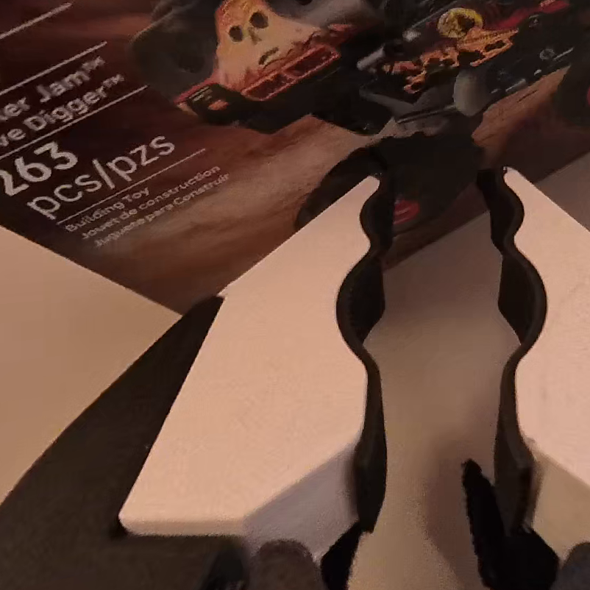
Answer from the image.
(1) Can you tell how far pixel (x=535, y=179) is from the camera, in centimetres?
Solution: 19.4 centimetres
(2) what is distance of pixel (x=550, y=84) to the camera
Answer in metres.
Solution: 0.146 metres
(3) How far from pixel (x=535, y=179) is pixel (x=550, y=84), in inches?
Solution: 2.1 inches
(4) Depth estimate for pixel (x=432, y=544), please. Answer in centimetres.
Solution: 17.7 centimetres
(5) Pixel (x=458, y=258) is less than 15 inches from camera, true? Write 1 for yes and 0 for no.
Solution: 1
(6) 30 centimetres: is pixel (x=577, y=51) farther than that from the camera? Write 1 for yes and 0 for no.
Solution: 0
